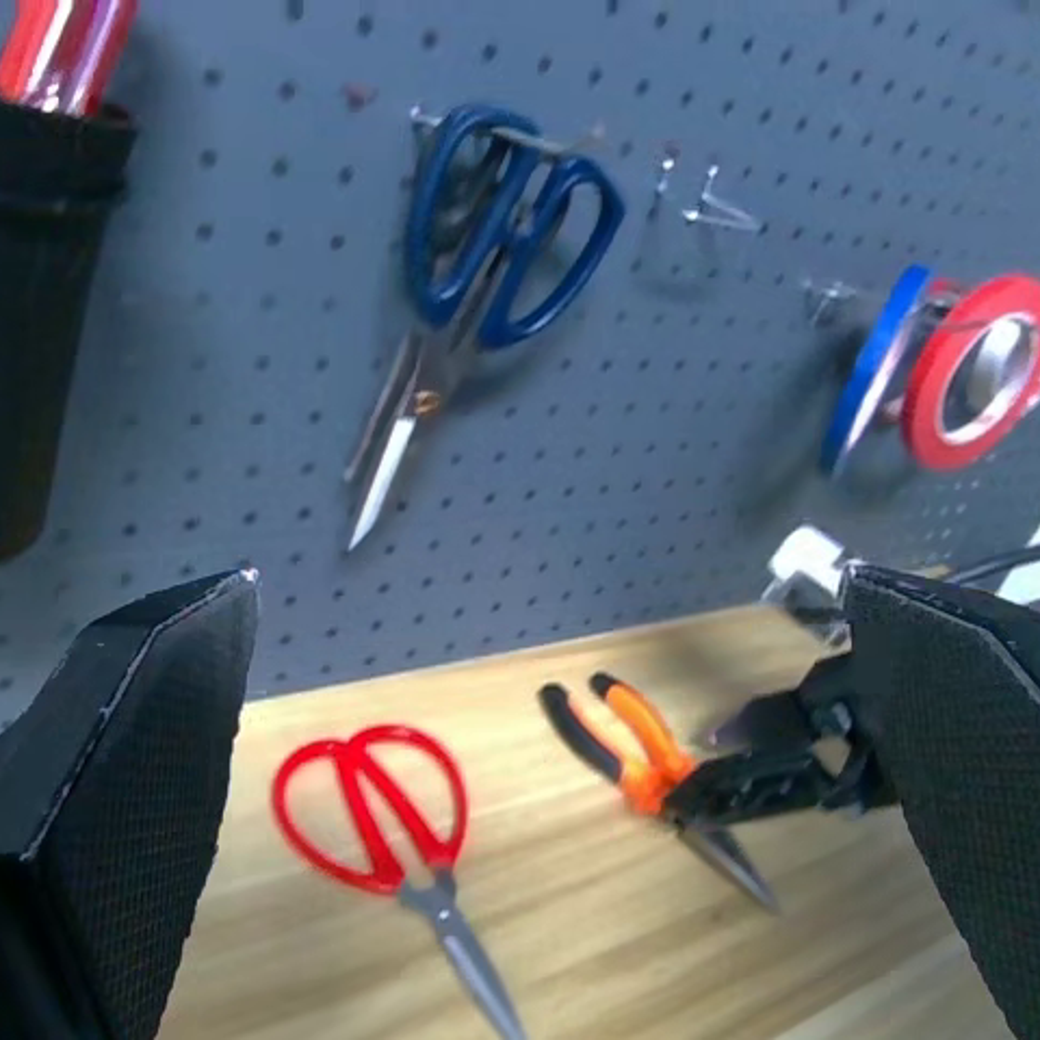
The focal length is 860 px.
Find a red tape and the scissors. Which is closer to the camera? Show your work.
Red tape: pixel (1010, 297), depth ≈ 44.8 cm
Scissors: pixel (466, 261), depth ≈ 30.4 cm
Compare the depths: 30.4 < 44.8
Answer: scissors
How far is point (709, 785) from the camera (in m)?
0.398
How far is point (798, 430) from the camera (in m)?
0.504
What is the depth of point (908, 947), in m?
0.404
